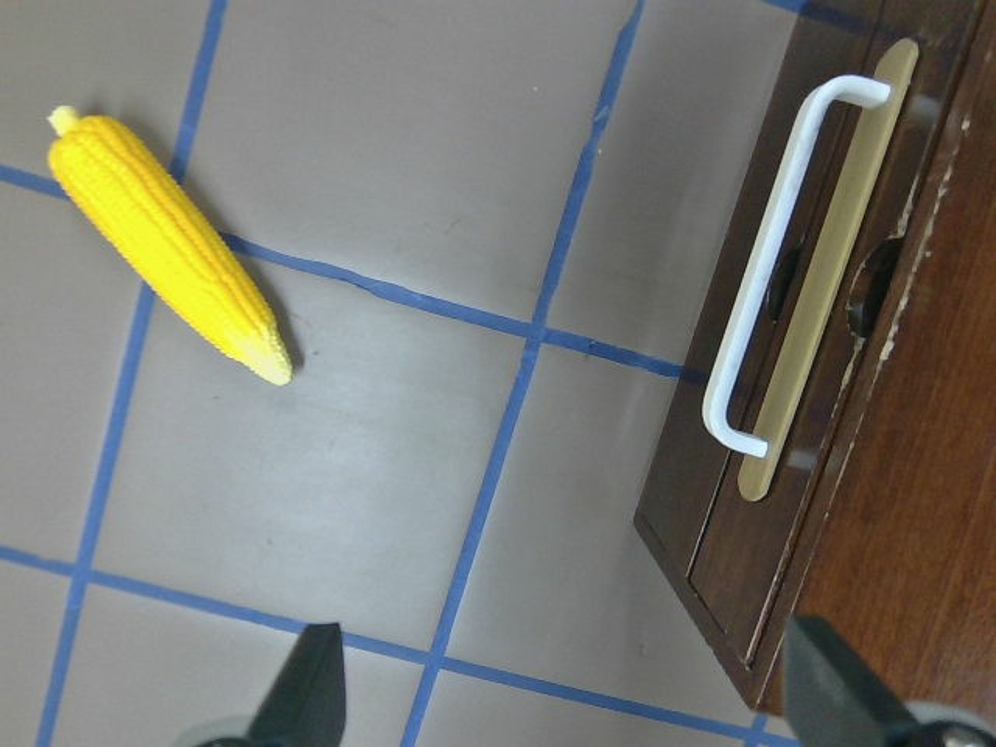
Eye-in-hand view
Operator: With x counting up from the image's left edge, would assigning the metal handle seen at (862, 92)'s x to the corn seen at (101, 164) by mistake give an x that is too small or too large?
[A] too small
[B] too large
Robot: [B]
Operator: If this photo were mirrored left-to-right, would the corn seen at (101, 164) appear on the left or right of the metal handle seen at (862, 92)?
[A] left
[B] right
Robot: [B]
